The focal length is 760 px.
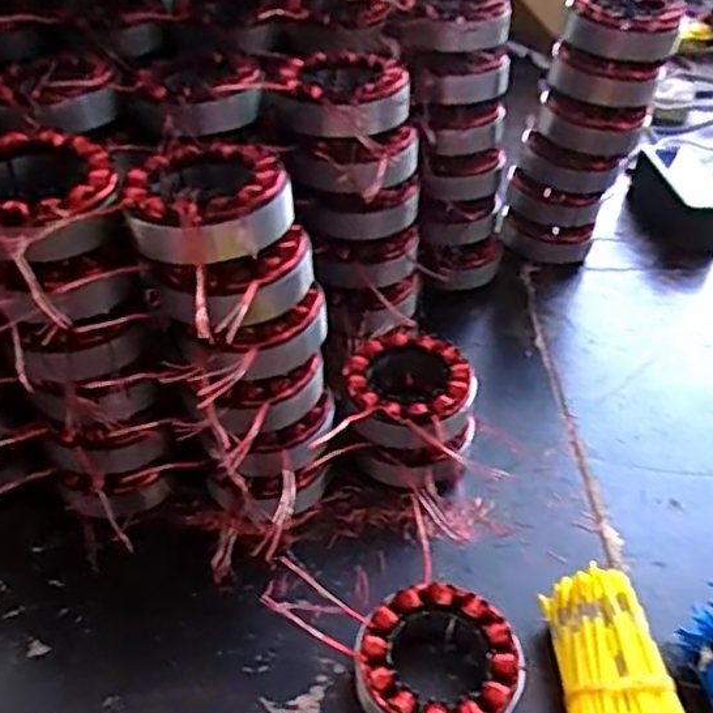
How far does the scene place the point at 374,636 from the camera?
1.349ft

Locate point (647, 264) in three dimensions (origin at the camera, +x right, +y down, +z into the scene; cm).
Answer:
(28.7, -9.0, 77.3)

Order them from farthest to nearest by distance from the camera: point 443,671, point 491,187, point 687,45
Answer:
point 687,45 → point 491,187 → point 443,671

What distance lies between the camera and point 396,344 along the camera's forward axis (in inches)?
21.52

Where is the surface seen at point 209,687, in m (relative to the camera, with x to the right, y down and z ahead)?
(-0.083, 0.188, 0.421)

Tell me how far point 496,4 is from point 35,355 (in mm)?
431

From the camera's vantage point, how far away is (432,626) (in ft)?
1.456

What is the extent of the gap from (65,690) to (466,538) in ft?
0.858

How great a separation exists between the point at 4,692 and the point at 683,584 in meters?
0.416

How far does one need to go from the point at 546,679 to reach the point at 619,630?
0.172ft

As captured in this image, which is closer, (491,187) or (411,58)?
(411,58)

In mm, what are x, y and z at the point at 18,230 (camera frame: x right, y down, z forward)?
(-162, -60, 365)

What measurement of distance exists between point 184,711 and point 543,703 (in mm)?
200

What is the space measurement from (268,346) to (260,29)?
29.4 cm

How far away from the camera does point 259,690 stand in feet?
1.382

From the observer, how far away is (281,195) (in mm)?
401

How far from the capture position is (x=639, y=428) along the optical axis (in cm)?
58.5

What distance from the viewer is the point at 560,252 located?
0.739m

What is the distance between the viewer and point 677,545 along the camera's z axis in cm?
50.8

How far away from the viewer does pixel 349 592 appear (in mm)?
479

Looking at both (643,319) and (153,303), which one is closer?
(153,303)

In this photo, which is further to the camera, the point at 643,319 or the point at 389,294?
the point at 643,319

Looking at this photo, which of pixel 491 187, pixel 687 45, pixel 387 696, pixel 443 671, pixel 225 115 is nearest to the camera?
pixel 387 696
